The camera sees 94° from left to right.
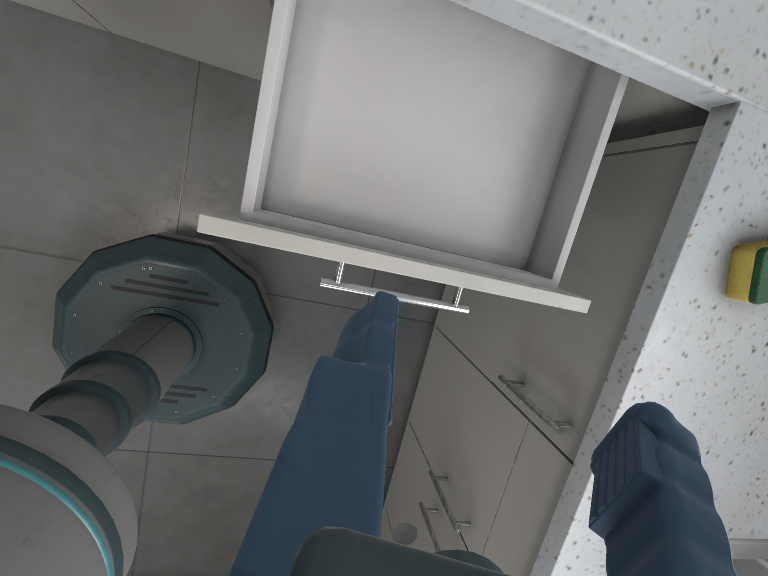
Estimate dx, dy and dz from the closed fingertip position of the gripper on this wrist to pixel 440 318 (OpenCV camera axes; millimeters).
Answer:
(170, 75, 933)

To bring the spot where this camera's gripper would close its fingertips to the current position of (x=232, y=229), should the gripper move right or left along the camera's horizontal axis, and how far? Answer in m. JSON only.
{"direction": "left", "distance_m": 0.147}

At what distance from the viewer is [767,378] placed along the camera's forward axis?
48.0 cm

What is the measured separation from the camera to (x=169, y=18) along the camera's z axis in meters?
0.625

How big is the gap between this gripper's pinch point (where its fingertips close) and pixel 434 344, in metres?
0.964

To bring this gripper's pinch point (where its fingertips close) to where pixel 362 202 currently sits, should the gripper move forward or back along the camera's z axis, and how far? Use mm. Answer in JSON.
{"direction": "forward", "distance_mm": 297}

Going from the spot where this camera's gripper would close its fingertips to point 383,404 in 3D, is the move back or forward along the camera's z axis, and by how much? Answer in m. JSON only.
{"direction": "back", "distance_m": 0.068}

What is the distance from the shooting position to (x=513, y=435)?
2.196ft

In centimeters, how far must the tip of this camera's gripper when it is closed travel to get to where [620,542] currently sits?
9.7

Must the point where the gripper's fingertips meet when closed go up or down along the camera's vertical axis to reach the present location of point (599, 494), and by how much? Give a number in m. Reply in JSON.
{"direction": "down", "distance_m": 0.050}

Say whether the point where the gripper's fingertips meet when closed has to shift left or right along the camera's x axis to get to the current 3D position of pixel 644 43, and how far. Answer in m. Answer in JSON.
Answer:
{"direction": "right", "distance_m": 0.243}

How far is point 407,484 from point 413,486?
0.049 m

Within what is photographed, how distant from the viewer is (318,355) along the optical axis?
47.70 inches

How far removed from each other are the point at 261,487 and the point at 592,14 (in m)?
1.504

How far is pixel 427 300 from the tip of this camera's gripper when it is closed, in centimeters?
31.6

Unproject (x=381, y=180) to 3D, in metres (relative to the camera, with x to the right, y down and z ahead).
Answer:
(-0.003, -0.134, 0.445)

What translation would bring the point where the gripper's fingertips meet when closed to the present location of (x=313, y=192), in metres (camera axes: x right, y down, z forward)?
(-0.087, -0.133, 0.282)

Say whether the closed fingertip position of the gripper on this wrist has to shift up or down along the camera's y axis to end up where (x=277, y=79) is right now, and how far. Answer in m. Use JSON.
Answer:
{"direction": "up", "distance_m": 0.227}

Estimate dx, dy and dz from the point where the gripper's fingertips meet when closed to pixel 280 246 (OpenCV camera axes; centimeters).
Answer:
(-10.5, -5.9, 20.4)

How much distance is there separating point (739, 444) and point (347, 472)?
694mm
